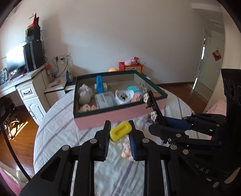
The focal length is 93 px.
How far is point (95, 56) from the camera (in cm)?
123.5
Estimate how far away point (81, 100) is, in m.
0.272
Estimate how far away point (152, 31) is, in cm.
121.9
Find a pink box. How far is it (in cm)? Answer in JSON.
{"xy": [120, 116], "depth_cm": 24.1}
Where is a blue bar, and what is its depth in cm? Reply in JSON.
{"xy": [99, 84], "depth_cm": 34.2}
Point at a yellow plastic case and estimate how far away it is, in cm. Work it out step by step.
Location: (120, 130)
Opposite edges: (110, 139), (131, 125)
Size in the image = sqrt((131 - 110)^2 + (139 - 125)^2) = 25 px
Actual size ≈ 2.8 cm
Depth = focal length * actual size / size in the image = 93 * 2.8 / 25 = 10.4 cm
